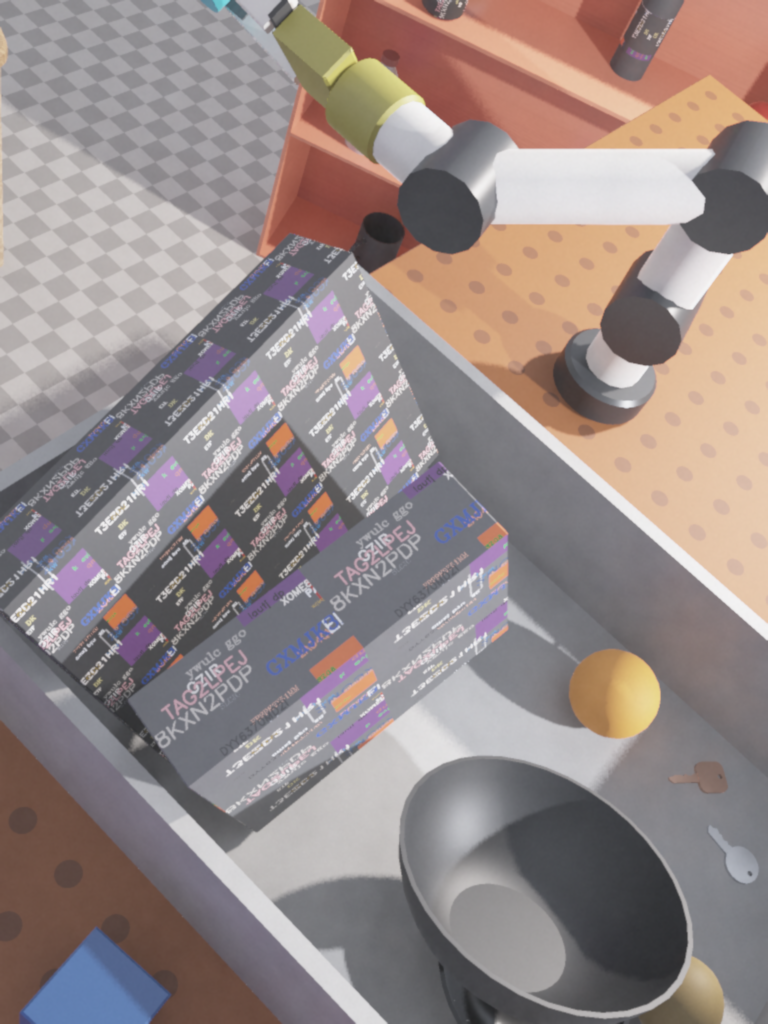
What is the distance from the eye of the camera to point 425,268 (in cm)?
103.2

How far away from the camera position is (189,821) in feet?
1.898

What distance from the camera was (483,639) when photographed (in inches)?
28.04

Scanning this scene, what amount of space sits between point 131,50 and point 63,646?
218.1cm

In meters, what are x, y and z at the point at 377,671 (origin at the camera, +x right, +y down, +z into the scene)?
(-0.004, 0.091, 0.612)

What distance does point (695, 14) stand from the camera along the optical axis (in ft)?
5.747

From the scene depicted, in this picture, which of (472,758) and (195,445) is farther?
(472,758)

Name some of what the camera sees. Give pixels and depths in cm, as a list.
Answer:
- box (214, 477): 61.6 cm

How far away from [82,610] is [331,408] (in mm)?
197

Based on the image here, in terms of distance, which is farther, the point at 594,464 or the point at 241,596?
the point at 594,464

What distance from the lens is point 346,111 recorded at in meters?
0.818

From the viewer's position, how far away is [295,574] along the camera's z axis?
588 mm

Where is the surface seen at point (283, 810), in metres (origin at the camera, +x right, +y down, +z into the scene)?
(-0.066, 0.195, 0.697)

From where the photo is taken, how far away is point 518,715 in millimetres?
802

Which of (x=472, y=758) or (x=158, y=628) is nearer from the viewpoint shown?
(x=158, y=628)

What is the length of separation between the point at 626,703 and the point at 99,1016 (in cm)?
40.0

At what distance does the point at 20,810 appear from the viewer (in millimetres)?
672

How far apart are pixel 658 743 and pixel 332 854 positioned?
0.276 m
